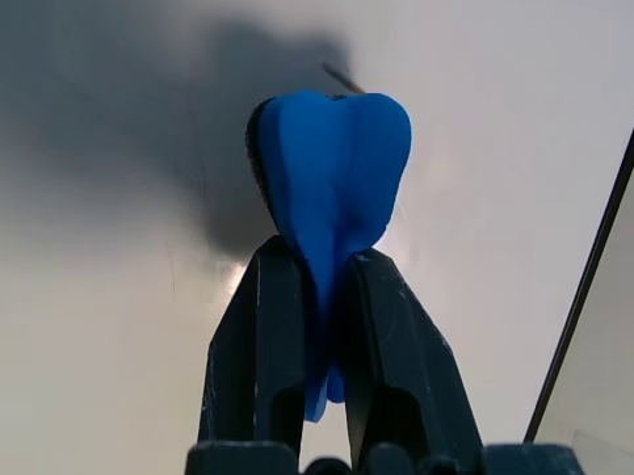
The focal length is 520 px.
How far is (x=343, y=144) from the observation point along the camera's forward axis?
112mm

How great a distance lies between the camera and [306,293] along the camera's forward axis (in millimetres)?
109

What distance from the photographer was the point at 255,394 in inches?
2.99

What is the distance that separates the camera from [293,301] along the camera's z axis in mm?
93

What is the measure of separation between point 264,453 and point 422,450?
2.5 centimetres

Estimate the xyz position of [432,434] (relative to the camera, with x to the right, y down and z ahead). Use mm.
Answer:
(16, 28, 74)

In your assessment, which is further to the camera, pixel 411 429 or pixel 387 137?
pixel 387 137

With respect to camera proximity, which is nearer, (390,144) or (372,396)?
(372,396)

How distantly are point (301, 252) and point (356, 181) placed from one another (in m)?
0.020

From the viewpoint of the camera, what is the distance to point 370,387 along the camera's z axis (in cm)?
8.5

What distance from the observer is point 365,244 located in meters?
0.114

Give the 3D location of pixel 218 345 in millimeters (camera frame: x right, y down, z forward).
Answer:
(-17, 18, 87)

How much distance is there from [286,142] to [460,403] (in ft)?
0.189

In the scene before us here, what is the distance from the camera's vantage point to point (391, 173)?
0.377ft

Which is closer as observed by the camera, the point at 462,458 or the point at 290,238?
the point at 462,458

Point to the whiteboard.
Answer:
(62, 234)

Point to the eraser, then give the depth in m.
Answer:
(335,173), 0.110 m

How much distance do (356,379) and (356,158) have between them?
0.046 m

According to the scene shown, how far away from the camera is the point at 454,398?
0.080 meters
